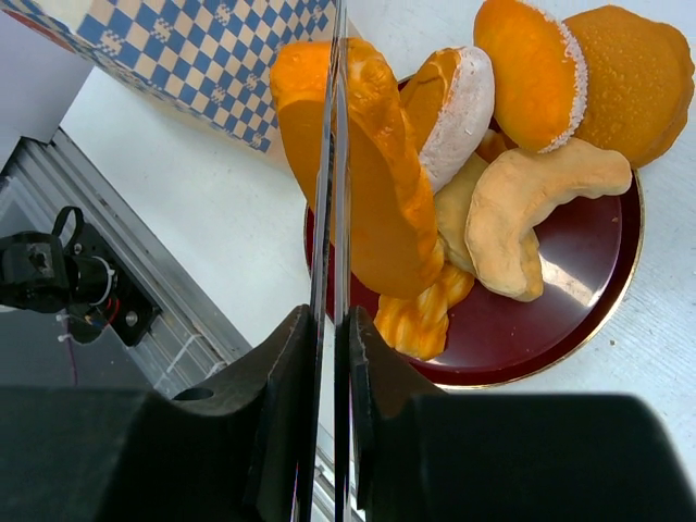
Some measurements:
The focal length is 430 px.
Prompt: For the long glossy orange plastic loaf at (x=381, y=185) and the point at (x=487, y=477), which is farther from the camera?
Response: the long glossy orange plastic loaf at (x=381, y=185)

Prompt: Out of the point at (x=675, y=56) and the dark red round plate at (x=566, y=315), which is closer in?
Response: the point at (x=675, y=56)

Prompt: The point at (x=460, y=309) — depth?
Response: about 40.2 centimetres

Prompt: Can you tell how far the point at (x=196, y=159) is from the camera?
Response: about 54.9 centimetres

Prompt: In this picture, how far from the camera is the point at (x=152, y=385)?
Response: about 54.3 centimetres

Prompt: What's farther from the viewpoint: the point at (x=57, y=17) or the point at (x=147, y=319)?
Response: the point at (x=147, y=319)

Prompt: need distance the point at (x=196, y=159) to the dark red round plate at (x=566, y=315)
Response: about 46.3 centimetres

